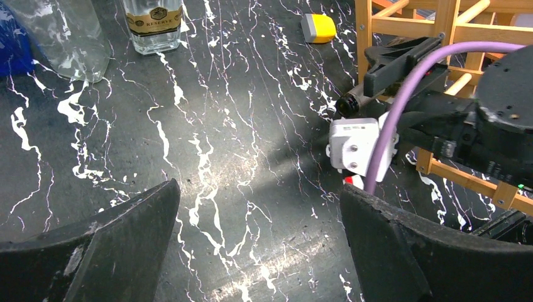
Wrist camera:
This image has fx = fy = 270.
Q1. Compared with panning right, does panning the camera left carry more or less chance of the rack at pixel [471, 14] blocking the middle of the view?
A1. less

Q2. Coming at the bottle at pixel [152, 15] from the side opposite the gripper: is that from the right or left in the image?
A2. left

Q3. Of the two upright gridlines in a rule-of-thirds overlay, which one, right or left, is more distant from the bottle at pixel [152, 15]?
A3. right

